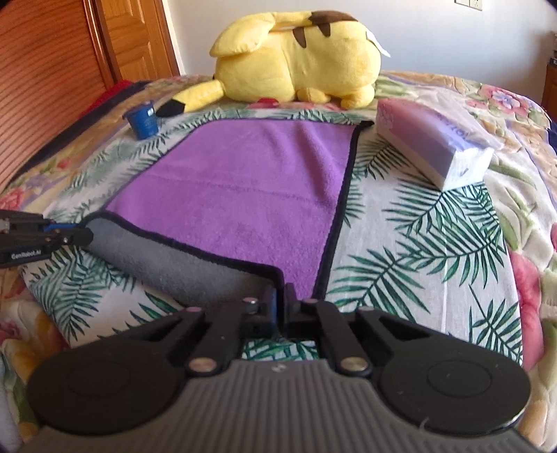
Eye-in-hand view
Depth estimate for the spot at pixel 406,204, please. A rough figure will do. Tell me briefly.
Answer:
The spot at pixel 406,204 sits 242 millimeters from the camera.
Does the spot at pixel 268,277 appear deeper in the image than the spot at pixel 335,314?
Answer:
Yes.
closer to camera: the spot at pixel 167,259 or the spot at pixel 401,82? Use a full sentence.
Answer:
Between the spot at pixel 167,259 and the spot at pixel 401,82, the lens is nearest to the spot at pixel 167,259.
Determine the distance from the spot at pixel 406,204 to the spot at pixel 335,314. A rough figure will do. Use a full sentence.
Answer:
As the crow flies, the spot at pixel 406,204 to the spot at pixel 335,314 is 200 millimeters.
Estimate the distance between the camera and the spot at pixel 98,333. A rough figure will do. Use a full sentence.
Answer:
The distance from the camera to the spot at pixel 98,333 is 169 millimeters.
What's the depth of the spot at pixel 413,142 in this frame? A rough figure will do. Use a full sentence.
Answer:
The z-distance from the camera to the spot at pixel 413,142 is 273 millimeters.
